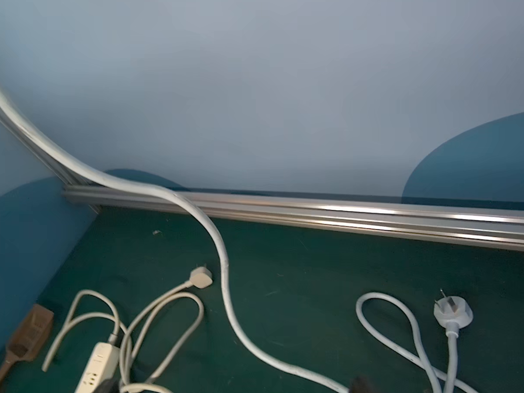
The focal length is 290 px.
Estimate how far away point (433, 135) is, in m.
0.323
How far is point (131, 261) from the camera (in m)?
0.671
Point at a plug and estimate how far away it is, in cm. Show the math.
Location: (452, 311)
Opposite edges: (437, 320), (466, 302)
Apparent span = √((466 − 437)² + (320 − 302)²) = 34 px
True span ≈ 3.9 cm
Depth = focal length × true span / apparent span = 290 × 3.9 / 34 = 33.3 cm
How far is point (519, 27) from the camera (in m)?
0.229
